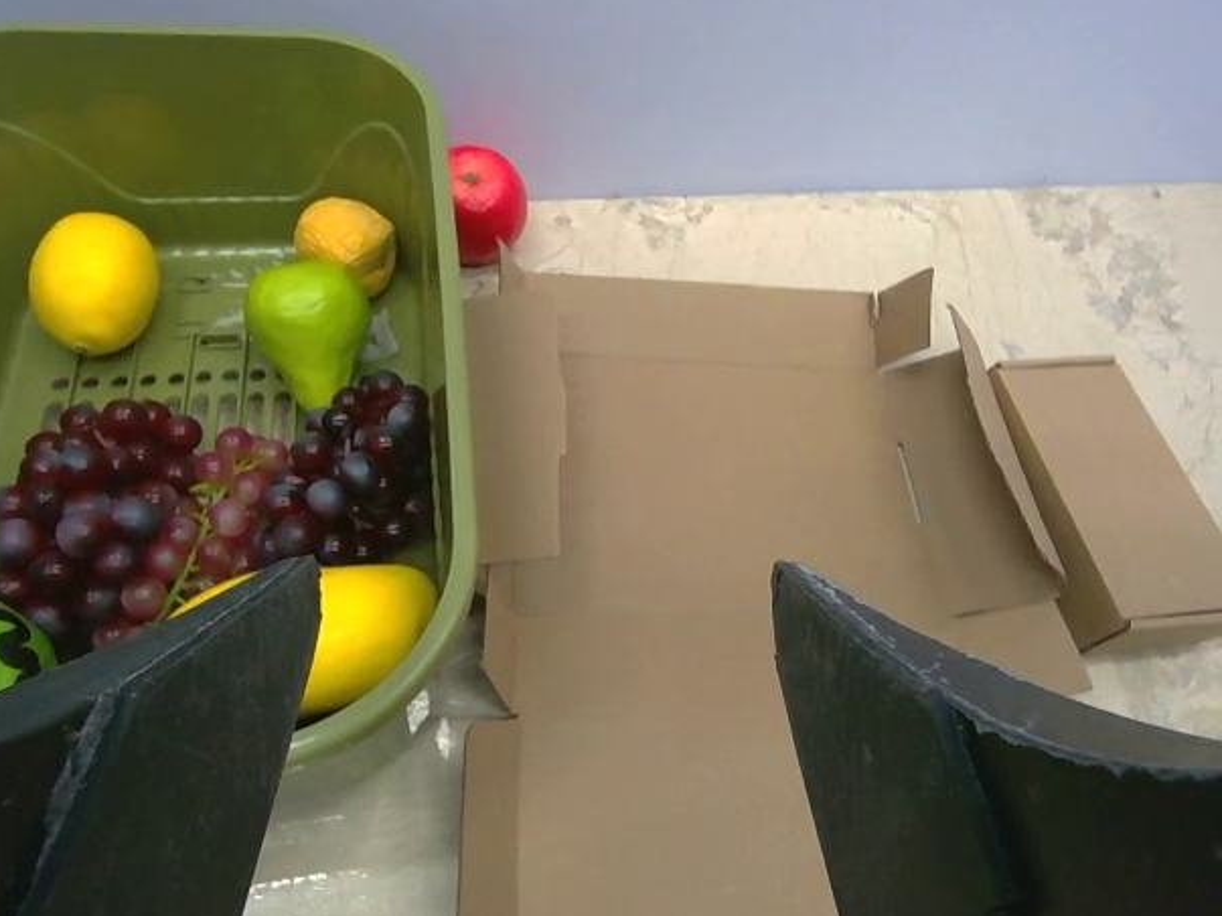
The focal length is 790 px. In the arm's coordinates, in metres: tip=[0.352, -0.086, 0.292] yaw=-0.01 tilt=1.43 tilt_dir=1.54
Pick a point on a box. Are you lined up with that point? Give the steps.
Box: at (683, 436)
Going straight down, the gripper lands at: (511, 820)
Gap right in the picture ~ 0.102 m
Gap up in the picture ~ 0.229 m
Picture right, in the arm's axes = (cos(yaw), sin(yaw)) = (cos(-0.01), sin(-0.01)) = (1.000, -0.010)
Picture up, in the arm's axes = (-sin(yaw), cos(yaw)) = (0.010, 1.000)
Move = gap right * picture right + gap up * picture up = 0.102 * (1.000, -0.010) + 0.229 * (0.010, 1.000) = (0.104, 0.228) m
Target = tip + move = (0.352, -0.086) + (0.104, 0.228) = (0.456, 0.142) m
Distance to move = sqrt(0.104**2 + 0.228**2) = 0.251 m
Lined up (within 0.02 m)? 0.251 >= 0.02, so no
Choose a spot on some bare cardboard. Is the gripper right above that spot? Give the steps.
Bare cardboard: at (1133, 531)
Going straight down, the gripper lands at: (511, 820)
Gap right in the picture ~ 0.352 m
Gap up in the picture ~ 0.147 m
Picture right, in the arm's axes = (cos(yaw), sin(yaw)) = (cos(-0.01), sin(-0.01)) = (1.000, -0.010)
Picture up, in the arm's axes = (-sin(yaw), cos(yaw)) = (0.010, 1.000)
Move = gap right * picture right + gap up * picture up = 0.352 * (1.000, -0.010) + 0.147 * (0.010, 1.000) = (0.353, 0.143) m
Target = tip + move = (0.352, -0.086) + (0.353, 0.143) = (0.705, 0.057) m
Distance to move = sqrt(0.353**2 + 0.143**2) = 0.381 m
Lined up (within 0.02 m)? 0.381 >= 0.02, so no
